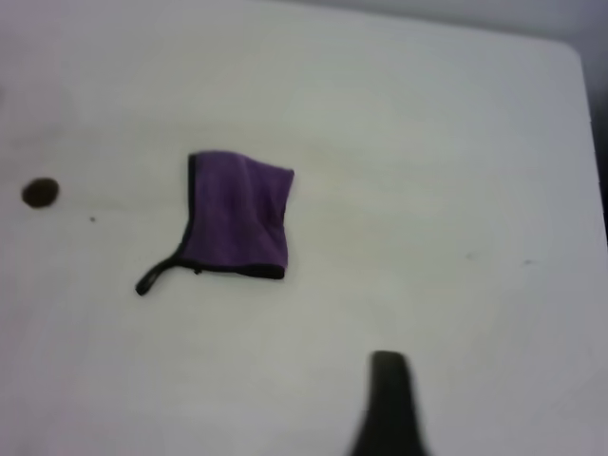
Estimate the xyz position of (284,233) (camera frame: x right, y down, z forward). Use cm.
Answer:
(-1.4, 0.0, 57.0)

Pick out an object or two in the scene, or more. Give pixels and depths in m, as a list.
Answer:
- stain (41, 193): 0.578 m
- rag (236, 214): 0.573 m

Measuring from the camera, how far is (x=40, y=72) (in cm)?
64.8

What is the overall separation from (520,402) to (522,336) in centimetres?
6.2

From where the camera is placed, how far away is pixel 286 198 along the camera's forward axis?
587 mm

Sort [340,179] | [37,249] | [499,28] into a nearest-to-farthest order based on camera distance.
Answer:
[37,249]
[340,179]
[499,28]

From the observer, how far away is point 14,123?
61.4 cm

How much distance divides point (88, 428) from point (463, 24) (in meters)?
0.631

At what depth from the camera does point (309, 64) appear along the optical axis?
0.686 m

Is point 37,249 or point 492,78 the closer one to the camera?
point 37,249

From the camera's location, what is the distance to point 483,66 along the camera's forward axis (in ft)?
2.316

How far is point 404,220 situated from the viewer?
59.5 centimetres

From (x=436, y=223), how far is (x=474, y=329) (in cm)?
11.4

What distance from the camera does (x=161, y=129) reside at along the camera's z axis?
0.625 meters

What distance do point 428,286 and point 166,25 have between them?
0.434 meters

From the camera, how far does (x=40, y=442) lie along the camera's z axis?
474 mm

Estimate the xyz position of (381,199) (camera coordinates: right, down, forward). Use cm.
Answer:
(8.6, -3.5, 60.5)

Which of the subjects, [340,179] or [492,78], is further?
[492,78]
